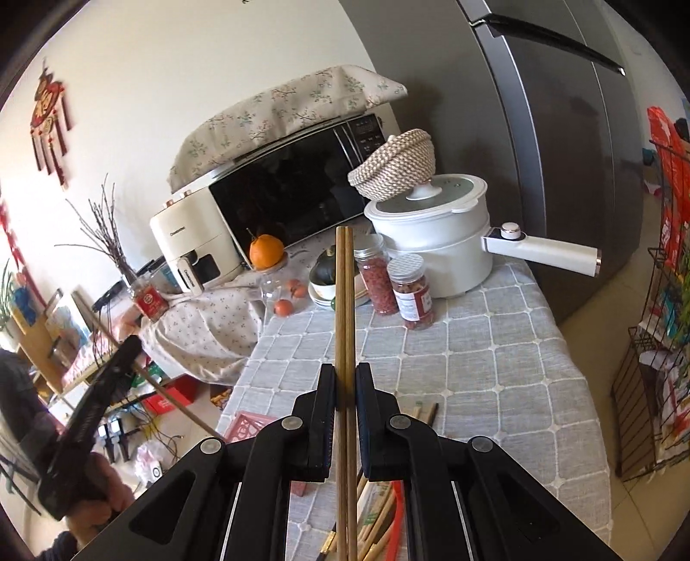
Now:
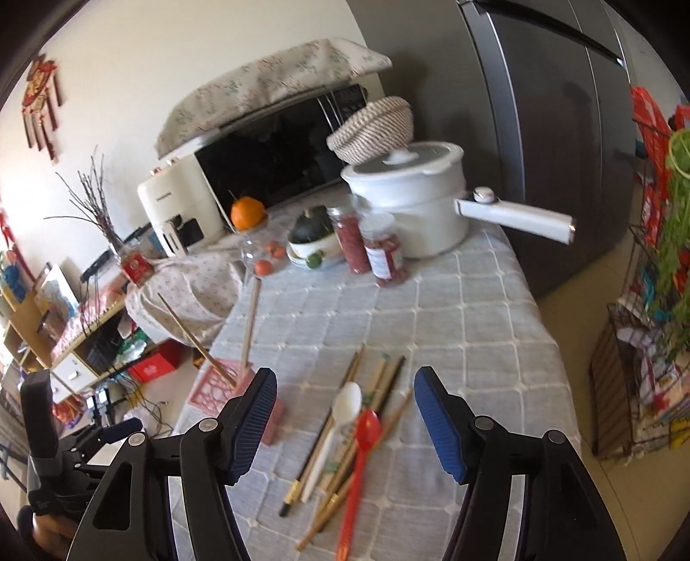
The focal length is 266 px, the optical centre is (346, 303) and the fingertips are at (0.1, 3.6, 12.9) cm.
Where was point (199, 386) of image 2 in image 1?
[234, 427]
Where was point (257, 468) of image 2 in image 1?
[290, 518]
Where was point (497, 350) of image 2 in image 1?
[529, 392]
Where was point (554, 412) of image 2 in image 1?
[585, 449]
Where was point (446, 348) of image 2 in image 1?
[480, 392]
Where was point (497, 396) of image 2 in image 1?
[532, 439]
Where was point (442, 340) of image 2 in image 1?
[475, 385]
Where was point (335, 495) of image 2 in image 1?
[373, 544]
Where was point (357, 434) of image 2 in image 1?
[395, 485]
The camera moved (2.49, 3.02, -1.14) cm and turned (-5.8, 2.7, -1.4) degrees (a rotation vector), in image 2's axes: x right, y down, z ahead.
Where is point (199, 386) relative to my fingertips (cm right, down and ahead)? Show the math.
Match in image 1: (234, 427)
Lens distortion: too large to triangulate
Depth ~ 28.7 cm
Right of the camera ~ -18.5 cm
Down from the camera ~ 10.4 cm
From the fingertips = (right, down, depth) - fingertips = (-18.5, 10.4, 28.7) - (0.1, 3.6, 12.9) = (-18.6, 6.8, 15.8) cm
Between the fingers? no
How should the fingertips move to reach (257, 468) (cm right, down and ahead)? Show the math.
Match in image 1: (290, 518)
Lens distortion: too large to triangulate
Depth ~ 28.1 cm
Right of the camera ~ -11.5 cm
Down from the camera ~ 21.3 cm
From the fingertips = (right, down, depth) - fingertips = (-11.5, 21.3, 28.1) - (0.1, 3.6, 12.9) = (-11.6, 17.7, 15.2) cm
Between the fingers? no
